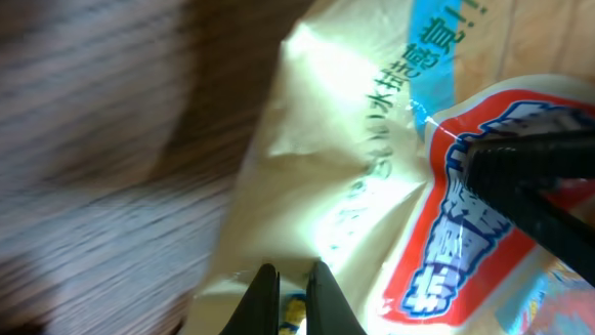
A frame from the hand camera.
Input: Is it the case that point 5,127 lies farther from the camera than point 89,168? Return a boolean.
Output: false
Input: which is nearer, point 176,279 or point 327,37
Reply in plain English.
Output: That would be point 327,37.
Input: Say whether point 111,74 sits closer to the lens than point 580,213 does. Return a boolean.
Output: false
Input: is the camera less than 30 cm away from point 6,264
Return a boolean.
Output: true
